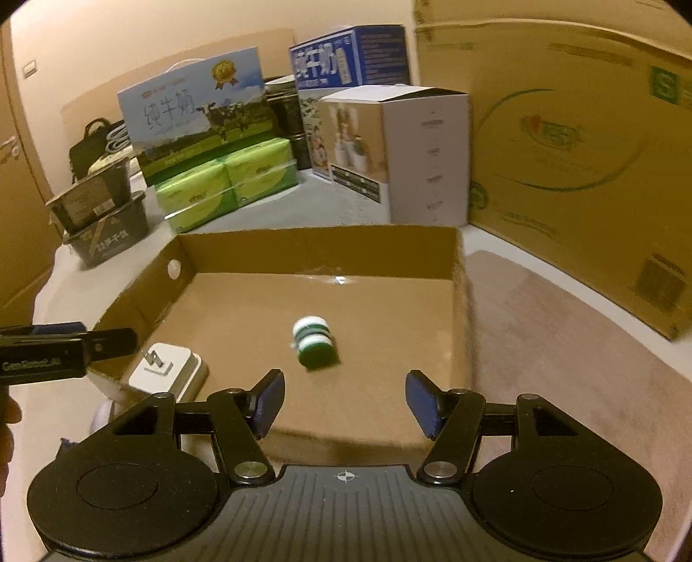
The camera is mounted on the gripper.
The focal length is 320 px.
farther from lens, the shallow open cardboard tray @ 320,244 or the point at 347,414: The shallow open cardboard tray @ 320,244.
lens-to-small green-and-white striped cylinder @ 313,341 distance: 0.254 metres.
closer one (the point at 327,300, the point at 450,338): The point at 450,338.
depth of the point at 342,257: 0.339 metres.
lens-to-point at 176,279 distance: 0.370 metres.
camera range to the point at 406,191: 0.333 metres.
